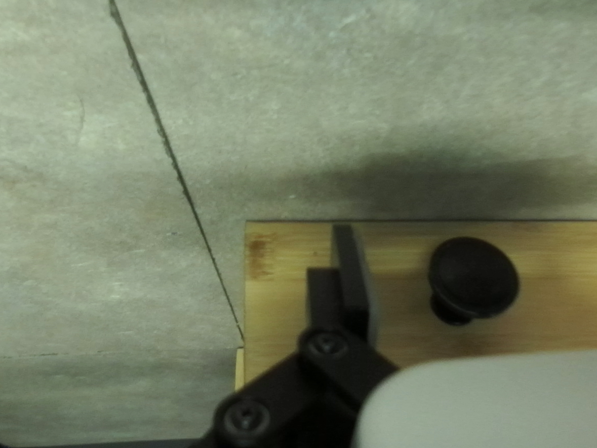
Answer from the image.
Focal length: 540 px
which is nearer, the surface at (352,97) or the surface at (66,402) the surface at (352,97)
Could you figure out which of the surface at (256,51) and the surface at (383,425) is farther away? the surface at (256,51)
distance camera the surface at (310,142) 18.1 cm
